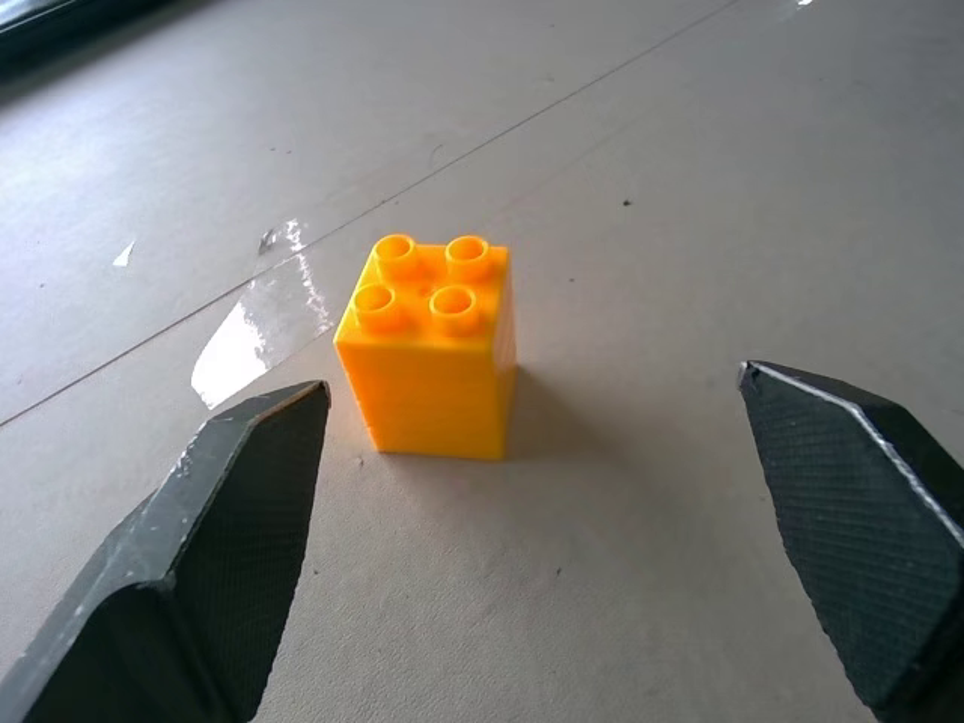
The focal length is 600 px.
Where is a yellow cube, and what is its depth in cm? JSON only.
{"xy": [427, 330], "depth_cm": 11.5}
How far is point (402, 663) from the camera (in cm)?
10.6
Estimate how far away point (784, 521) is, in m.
0.091
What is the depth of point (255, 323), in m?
0.165
